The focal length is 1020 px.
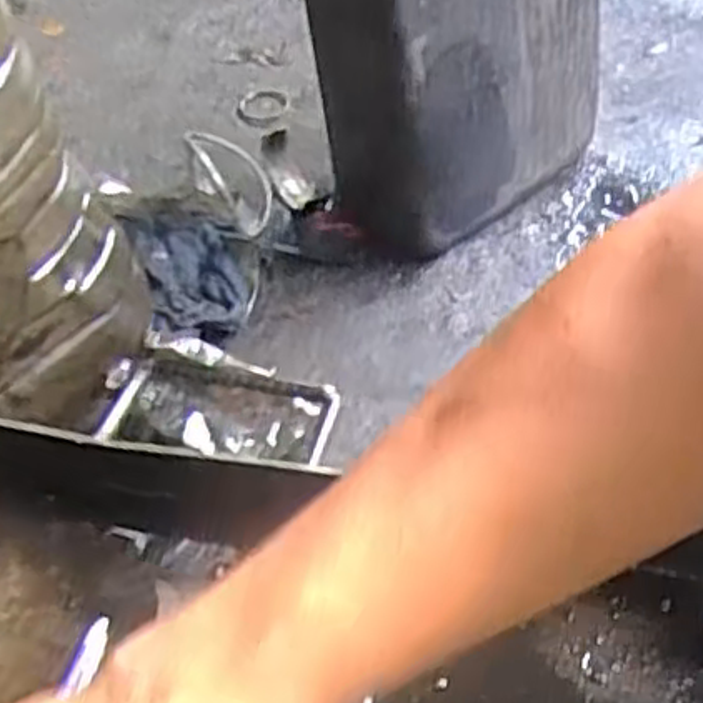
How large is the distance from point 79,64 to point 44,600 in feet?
1.811

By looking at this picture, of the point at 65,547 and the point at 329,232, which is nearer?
the point at 65,547

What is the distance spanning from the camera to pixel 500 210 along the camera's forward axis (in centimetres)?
74.5

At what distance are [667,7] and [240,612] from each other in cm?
85.2

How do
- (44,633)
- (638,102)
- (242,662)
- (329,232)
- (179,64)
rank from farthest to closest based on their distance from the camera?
1. (179,64)
2. (638,102)
3. (329,232)
4. (44,633)
5. (242,662)

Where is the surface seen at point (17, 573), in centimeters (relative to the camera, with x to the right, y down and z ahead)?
(-17.7, 11.9, 59.4)

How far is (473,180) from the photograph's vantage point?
2.293 ft

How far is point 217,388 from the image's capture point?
638 millimetres

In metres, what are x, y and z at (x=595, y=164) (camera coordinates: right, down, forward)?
(0.195, -0.150, 0.790)

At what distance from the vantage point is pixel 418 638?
0.815 ft

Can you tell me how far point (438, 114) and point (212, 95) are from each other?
0.342m

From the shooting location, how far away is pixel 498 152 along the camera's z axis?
0.706 m

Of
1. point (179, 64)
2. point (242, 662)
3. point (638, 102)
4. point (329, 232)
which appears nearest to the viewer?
point (242, 662)

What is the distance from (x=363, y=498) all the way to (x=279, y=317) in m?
0.470

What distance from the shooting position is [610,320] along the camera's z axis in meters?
0.243

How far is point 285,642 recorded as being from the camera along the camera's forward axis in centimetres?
24.8

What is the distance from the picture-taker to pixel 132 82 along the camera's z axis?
0.942 metres

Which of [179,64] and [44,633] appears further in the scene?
[179,64]

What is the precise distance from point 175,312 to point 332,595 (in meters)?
0.467

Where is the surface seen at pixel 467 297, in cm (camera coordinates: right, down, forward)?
(8.1, -3.8, 70.7)

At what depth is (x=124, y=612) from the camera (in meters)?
0.570

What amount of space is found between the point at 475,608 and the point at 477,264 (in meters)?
0.499

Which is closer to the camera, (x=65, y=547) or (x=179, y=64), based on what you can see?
(x=65, y=547)
